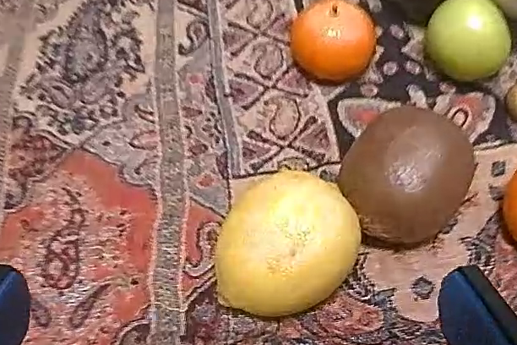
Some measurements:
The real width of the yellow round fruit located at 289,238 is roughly 5 centimetres.
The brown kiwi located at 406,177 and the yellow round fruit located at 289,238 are 6 centimetres apart.
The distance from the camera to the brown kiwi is 20 centimetres.
